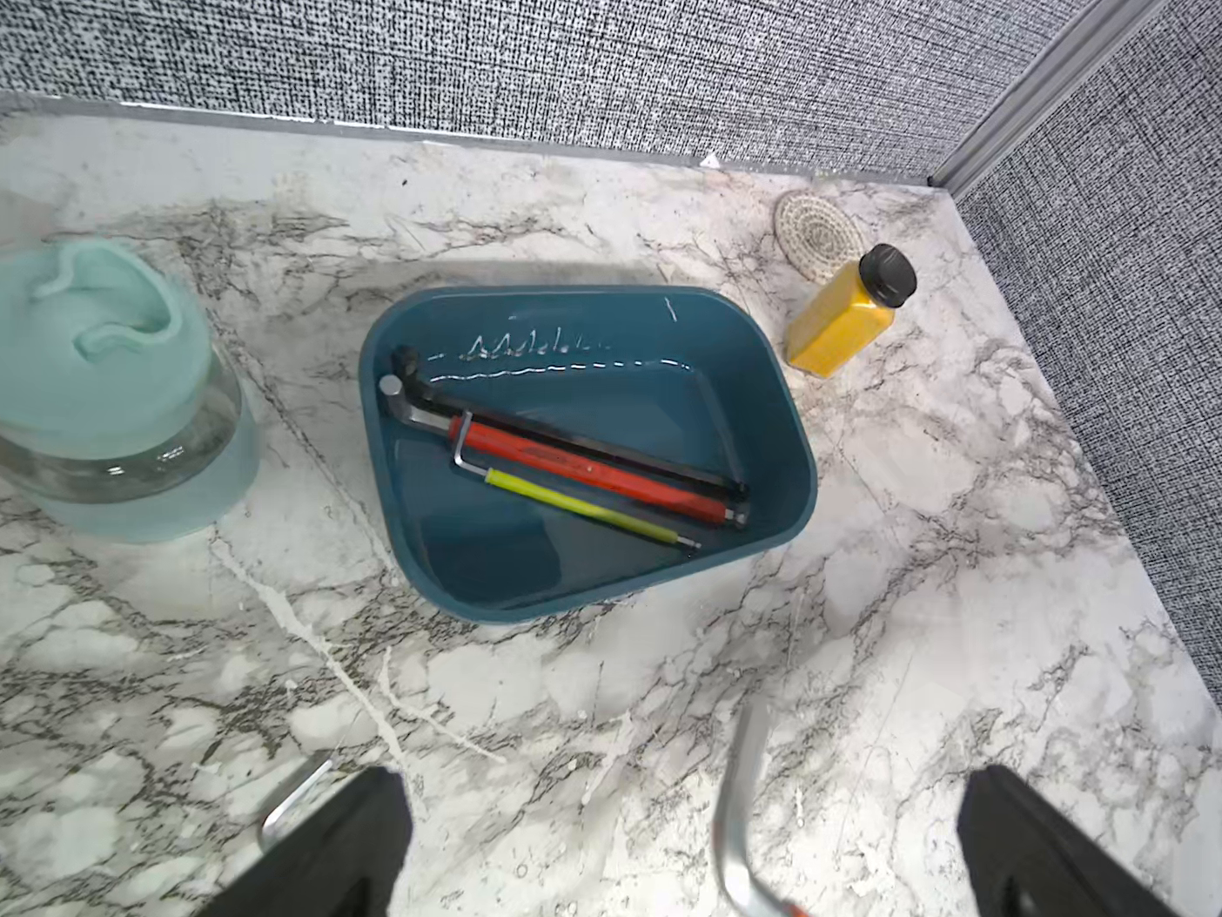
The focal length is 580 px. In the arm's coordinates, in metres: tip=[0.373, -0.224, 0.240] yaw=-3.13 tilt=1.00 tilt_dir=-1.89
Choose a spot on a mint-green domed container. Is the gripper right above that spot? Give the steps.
Mint-green domed container: pixel (72, 352)
Going straight down, the gripper lands at: (461, 775)
Gap right in the image ≈ -0.148 m
Gap up in the image ≈ 0.112 m
Image right, in the arm's axes = (cos(yaw), sin(yaw)) = (cos(-3.13), sin(-3.13)) = (-1.000, -0.012)
Image up, in the arm's axes = (-sin(yaw), cos(yaw)) = (0.012, -1.000)
Move = gap right * image right + gap up * image up = -0.148 * (-1.000, -0.012) + 0.112 * (0.012, -1.000) = (0.149, -0.110) m
Target = tip + move = (0.373, -0.224) + (0.149, -0.110) = (0.522, -0.334) m
Distance to move = sqrt(0.149^2 + (-0.110)^2) = 0.185 m
Lined up (within 0.02 m)? 0.185 >= 0.02, so no
